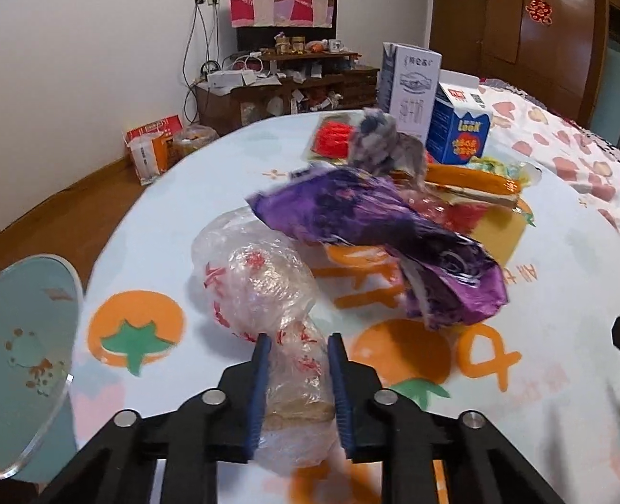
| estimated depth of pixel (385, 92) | 280 millimeters |
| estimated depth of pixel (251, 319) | 123 millimeters |
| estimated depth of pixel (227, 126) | 1627 millimeters |
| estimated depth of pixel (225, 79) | 1433 millimeters |
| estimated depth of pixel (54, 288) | 218 millimeters |
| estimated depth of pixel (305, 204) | 160 millimeters |
